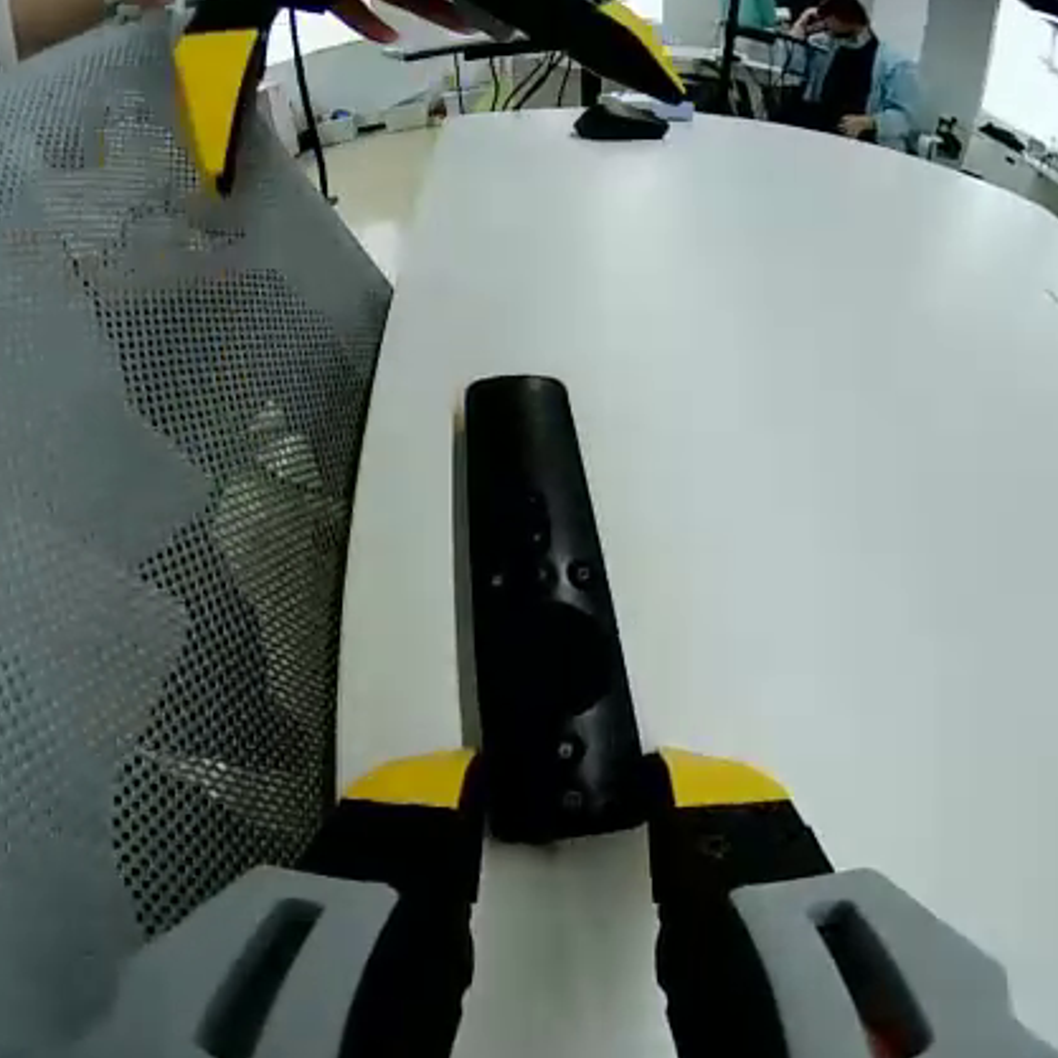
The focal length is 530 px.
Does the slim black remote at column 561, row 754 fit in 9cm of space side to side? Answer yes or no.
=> yes
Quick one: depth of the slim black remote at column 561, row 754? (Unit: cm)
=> Approximately 11.2cm.
